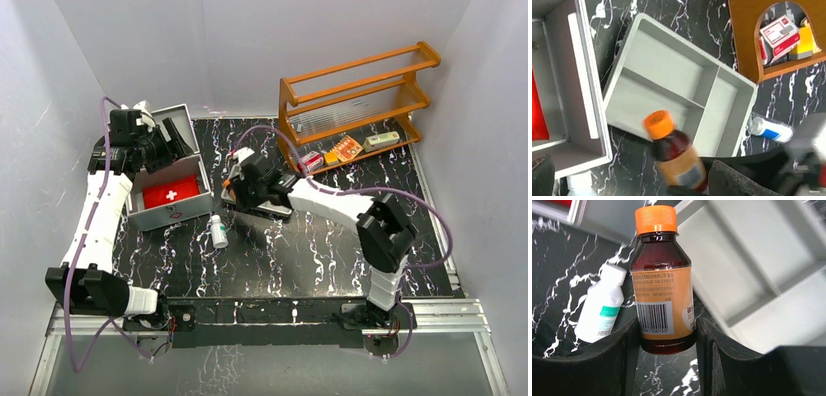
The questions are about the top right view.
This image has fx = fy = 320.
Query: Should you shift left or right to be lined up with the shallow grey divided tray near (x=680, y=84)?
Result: right
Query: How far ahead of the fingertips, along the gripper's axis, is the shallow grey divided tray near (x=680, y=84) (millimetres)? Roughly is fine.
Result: roughly 266 mm
